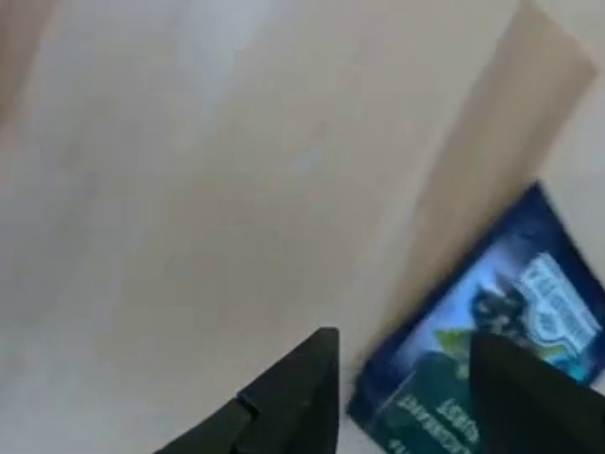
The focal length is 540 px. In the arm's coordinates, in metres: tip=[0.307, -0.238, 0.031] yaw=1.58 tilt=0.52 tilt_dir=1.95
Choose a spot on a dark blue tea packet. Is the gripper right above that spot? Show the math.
Dark blue tea packet: pixel (523, 294)
Where the gripper would land: (362, 330)
Offset right in the picture ~ 0.046 m
Offset up in the picture ~ 0.005 m
Picture right, in the arm's axes = (cos(yaw), sin(yaw)) = (cos(1.58), sin(1.58)) = (-0.009, 1.000)
Picture up, in the arm's axes = (-sin(yaw), cos(yaw)) = (-1.000, -0.009)
Move = offset right * picture right + offset up * picture up = 0.046 * (-0.009, 1.000) + 0.005 * (-1.000, -0.009) = (-0.005, 0.046) m
New position = tip + move = (0.307, -0.238) + (-0.005, 0.046) = (0.302, -0.192) m
Distance to move = sqrt((-0.005)**2 + 0.046**2) = 0.046 m
Lined up (within 0.02 m)? 0.046 >= 0.02, so no
